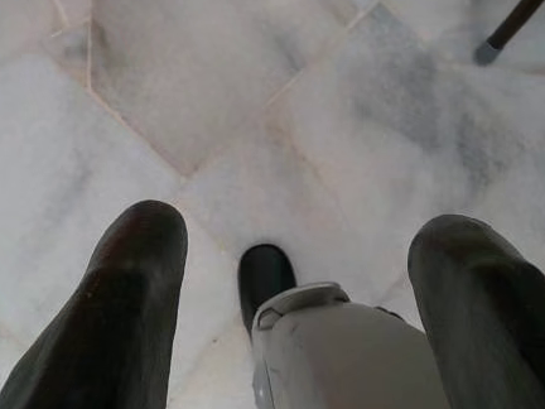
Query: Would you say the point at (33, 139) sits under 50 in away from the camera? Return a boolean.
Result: true
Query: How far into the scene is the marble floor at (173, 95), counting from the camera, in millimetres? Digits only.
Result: 640
